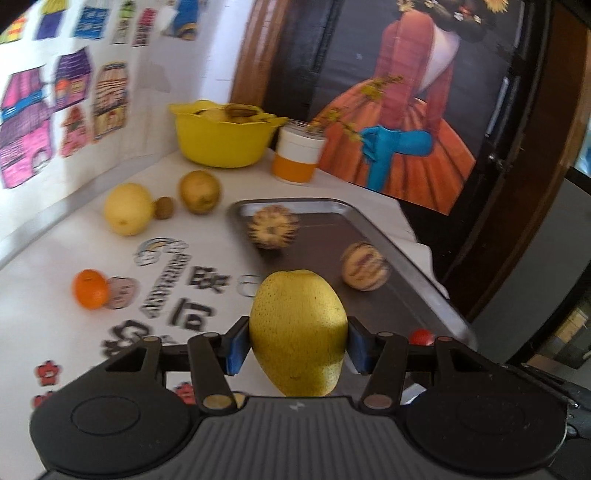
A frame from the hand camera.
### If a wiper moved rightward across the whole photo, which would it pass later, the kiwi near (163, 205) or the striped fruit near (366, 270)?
The striped fruit

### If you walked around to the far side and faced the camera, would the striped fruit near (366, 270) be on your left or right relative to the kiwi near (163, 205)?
Left

